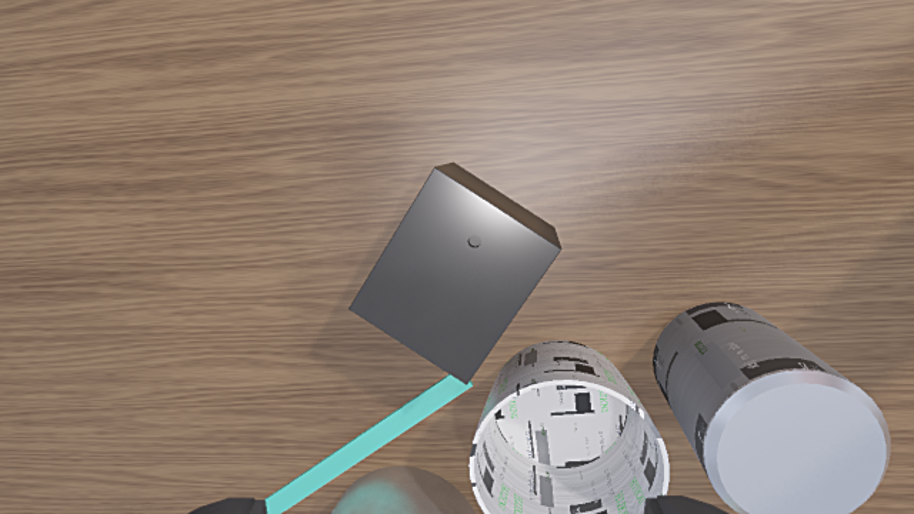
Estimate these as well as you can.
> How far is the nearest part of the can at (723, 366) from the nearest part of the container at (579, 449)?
0.012 meters
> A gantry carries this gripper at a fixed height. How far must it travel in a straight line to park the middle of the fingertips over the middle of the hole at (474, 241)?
0.028 meters
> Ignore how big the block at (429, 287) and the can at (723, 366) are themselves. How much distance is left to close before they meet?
0.088 meters
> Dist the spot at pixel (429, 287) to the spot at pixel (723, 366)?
0.143 meters
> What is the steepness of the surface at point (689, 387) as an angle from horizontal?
90°
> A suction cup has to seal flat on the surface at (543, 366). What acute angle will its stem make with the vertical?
85°
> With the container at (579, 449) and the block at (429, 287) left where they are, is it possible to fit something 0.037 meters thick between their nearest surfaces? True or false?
False
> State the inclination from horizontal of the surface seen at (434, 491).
86°
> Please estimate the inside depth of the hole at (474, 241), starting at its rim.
0.005 meters
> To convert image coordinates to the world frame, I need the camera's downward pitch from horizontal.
77°
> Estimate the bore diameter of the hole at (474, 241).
0.006 meters
